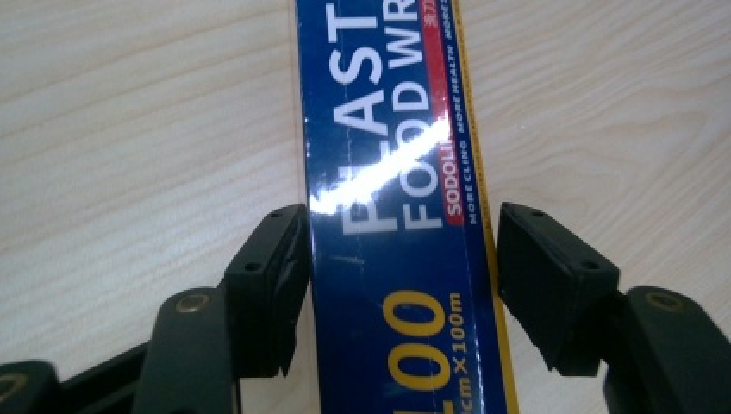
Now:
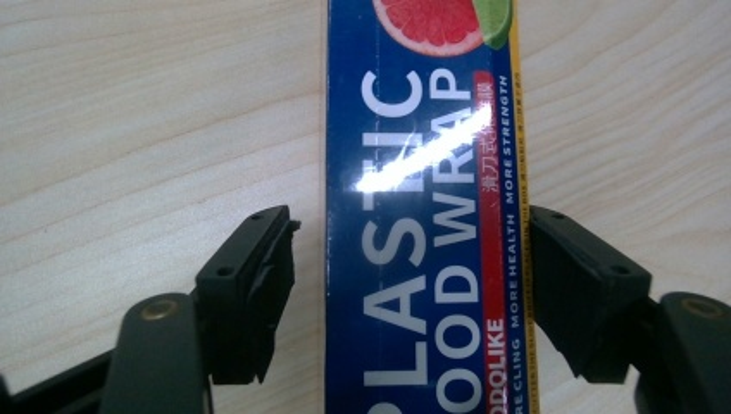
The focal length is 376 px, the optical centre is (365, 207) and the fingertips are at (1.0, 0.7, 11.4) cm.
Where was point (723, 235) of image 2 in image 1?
[647, 127]
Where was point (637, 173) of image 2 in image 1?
[570, 76]
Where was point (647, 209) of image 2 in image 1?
[581, 106]
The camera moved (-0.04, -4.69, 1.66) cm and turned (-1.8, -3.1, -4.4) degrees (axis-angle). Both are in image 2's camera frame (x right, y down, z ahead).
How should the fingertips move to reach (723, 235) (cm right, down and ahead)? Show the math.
Same point in image 1: (647, 127)
Lens distortion: small
Corrected for the turn = (647, 127) rotated by (1.8, 3.1, 4.4) degrees = (688, 135)
Shift in y = 135 - 235 = -100 px
Pixels from centre = 135 - 207 = -72 px
Depth = (focal length · move down - pixels from centre · move ahead) / shift = (376 · (-4.69) - (-72) · 1.66) / (-100) = (-1763.44 - (-119.52)) / (-100) = -1643.92 / (-100) = 16.4 cm
Right of the camera ≈ 15.8 cm
Down from the camera ≈ 1.2 cm
Offset = (right, down, depth) - fingertips = (15.8, 1.2, 16.4) - (1.0, 0.7, 11.4) = (14.8, 0.5, 5.0) cm
Between the fingers? no
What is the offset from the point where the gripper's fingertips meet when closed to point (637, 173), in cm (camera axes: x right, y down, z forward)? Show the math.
Same point in image 1: (570, 76)
Lens distortion: small
Corrected for the turn = (570, 76) rotated by (1.8, 3.1, 4.4) degrees = (610, 76)
Shift in y = 76 - 173 = -97 px
Pixels from centre = 76 - 207 = -131 px
Depth = (focal length · move down - pixels from centre · move ahead) / shift = (376 · (-4.69) - (-131) · 1.66) / (-97) = (-1763.44 - (-217.46)) / (-97) = -1545.98 / (-97) = 15.9 cm
Right of the camera = (x - centre x) · depth / focal length = (637 - 365) · 15.9 / 376 = 11.5 cm
Down from the camera = (y - centre y) · depth / focal length = (173 - 207) · 15.9 / 376 = -1.4 cm
Offset = (right, down, depth) - fingertips = (11.5, -1.4, 15.9) - (1.0, 0.7, 11.4) = (10.5, -2.1, 4.5) cm
Between the fingers? no
